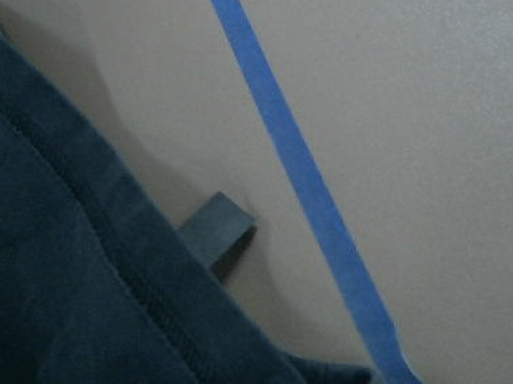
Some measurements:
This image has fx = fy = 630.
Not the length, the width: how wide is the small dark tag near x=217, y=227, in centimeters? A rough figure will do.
Probably around 2 centimeters.
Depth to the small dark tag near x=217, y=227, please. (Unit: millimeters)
Its depth is about 199 millimeters.
